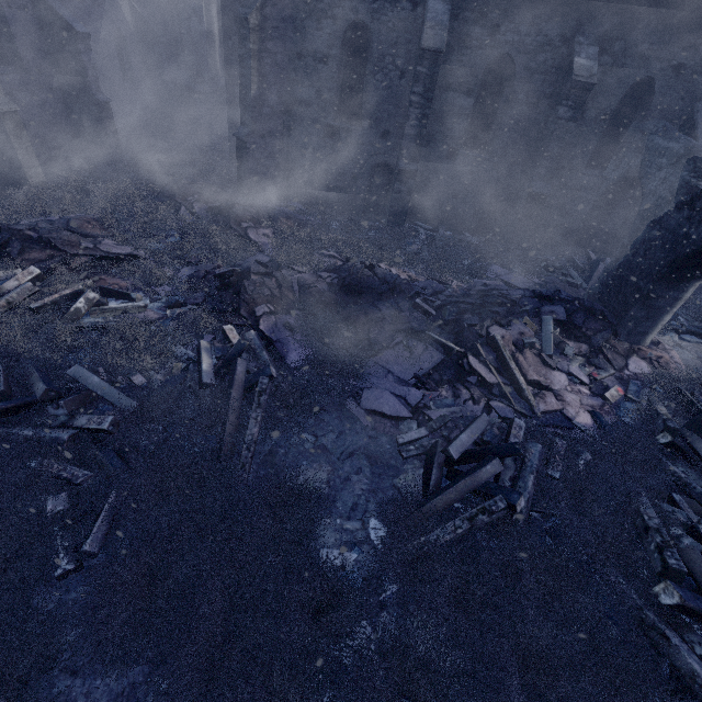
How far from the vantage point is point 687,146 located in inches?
359

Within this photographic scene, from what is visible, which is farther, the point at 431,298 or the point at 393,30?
the point at 393,30

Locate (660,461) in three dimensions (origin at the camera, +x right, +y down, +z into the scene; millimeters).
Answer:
(4914, 1748, 5566)

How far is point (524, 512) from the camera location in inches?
181

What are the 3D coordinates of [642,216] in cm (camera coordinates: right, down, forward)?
(818, -377, 986)

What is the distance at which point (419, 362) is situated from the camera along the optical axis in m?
6.66

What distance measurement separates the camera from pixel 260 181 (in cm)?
1207

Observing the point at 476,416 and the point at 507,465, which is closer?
the point at 507,465

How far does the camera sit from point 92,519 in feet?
12.7

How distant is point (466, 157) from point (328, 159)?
186 inches

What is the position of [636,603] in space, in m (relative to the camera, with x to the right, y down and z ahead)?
(3.20, 2.83, 3.93)

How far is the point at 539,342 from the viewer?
7.64m

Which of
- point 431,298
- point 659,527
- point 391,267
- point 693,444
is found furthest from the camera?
point 391,267

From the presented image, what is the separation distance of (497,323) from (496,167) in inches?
292

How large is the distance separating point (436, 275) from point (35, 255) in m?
9.17

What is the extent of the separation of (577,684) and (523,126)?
13.5m

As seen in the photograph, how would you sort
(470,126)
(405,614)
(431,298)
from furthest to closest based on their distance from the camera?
1. (470,126)
2. (431,298)
3. (405,614)

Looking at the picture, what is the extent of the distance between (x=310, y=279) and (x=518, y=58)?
9310 millimetres

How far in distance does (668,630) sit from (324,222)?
1152cm

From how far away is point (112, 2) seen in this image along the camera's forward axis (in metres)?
14.8

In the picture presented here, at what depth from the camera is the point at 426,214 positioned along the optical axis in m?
13.2

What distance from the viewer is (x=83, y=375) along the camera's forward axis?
5082mm

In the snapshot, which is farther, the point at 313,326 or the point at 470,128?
the point at 470,128
